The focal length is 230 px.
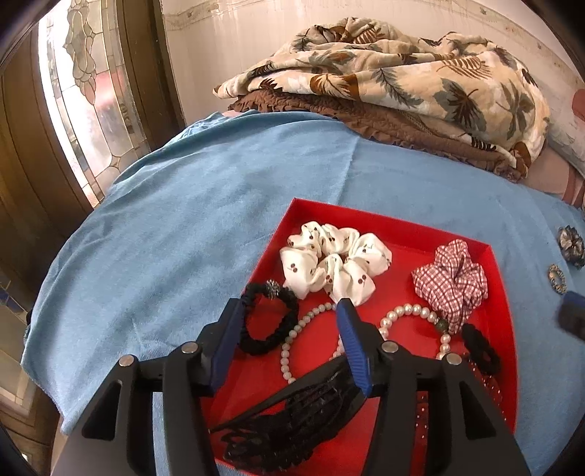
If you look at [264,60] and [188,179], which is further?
[264,60]

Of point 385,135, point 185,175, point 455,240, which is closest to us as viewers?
point 455,240

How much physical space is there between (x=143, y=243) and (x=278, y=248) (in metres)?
0.190

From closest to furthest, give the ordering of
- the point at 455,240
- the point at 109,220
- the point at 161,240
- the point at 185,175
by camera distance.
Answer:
the point at 455,240 → the point at 161,240 → the point at 109,220 → the point at 185,175

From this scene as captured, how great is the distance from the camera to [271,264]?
0.185 m

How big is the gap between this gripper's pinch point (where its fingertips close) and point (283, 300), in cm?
3.7

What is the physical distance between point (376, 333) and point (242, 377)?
10.8 cm

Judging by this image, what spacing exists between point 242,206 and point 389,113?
1.311 ft

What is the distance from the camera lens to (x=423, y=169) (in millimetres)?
354

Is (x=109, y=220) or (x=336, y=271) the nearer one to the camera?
(x=336, y=271)

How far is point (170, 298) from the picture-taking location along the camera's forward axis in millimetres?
192

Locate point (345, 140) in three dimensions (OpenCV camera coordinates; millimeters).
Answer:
(116, -223, 429)

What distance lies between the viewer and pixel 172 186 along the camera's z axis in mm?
344

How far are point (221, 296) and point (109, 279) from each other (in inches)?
6.33

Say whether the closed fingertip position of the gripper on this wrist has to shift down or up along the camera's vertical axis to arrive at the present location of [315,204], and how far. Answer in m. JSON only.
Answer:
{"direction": "up", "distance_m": 0.076}

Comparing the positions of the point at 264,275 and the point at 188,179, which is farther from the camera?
the point at 188,179

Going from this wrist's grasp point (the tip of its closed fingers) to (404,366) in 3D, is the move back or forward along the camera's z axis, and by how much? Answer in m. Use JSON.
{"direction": "back", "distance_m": 0.069}

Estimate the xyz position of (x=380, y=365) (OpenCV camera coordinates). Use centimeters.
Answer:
(3.2, 4.3, 6.7)

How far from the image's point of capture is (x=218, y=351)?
0.242 feet

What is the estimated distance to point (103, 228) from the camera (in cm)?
27.3

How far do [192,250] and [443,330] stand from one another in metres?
0.263

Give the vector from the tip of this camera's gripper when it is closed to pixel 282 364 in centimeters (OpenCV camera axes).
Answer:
(-0.6, 5.0, 1.5)

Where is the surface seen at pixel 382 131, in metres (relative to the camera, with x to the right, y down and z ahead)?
(0.213, -0.263, 0.441)

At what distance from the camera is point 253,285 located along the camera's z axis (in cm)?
15.0

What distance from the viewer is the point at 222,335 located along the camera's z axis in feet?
0.272

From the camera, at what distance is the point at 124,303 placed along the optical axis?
185 mm

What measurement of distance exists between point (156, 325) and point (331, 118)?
0.514 meters
